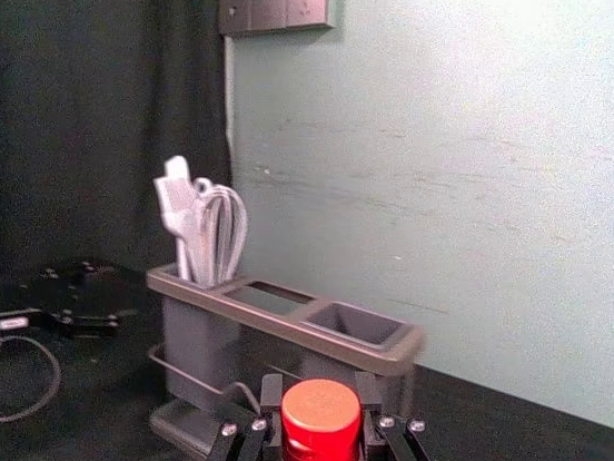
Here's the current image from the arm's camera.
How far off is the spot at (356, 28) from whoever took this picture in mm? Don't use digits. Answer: eight hundred eleven millimetres
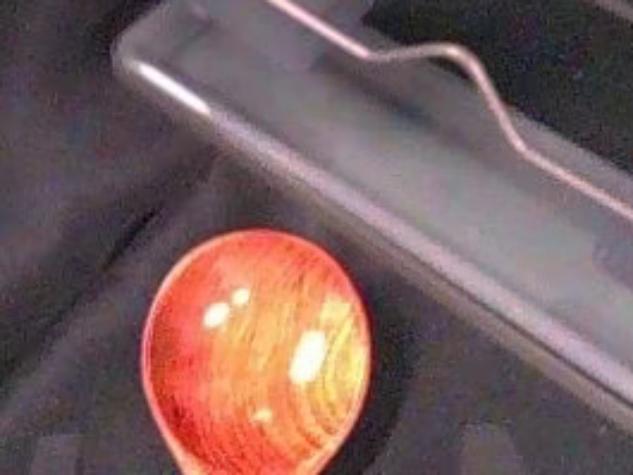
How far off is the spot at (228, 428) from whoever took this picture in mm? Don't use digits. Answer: two hundred fifty-one millimetres
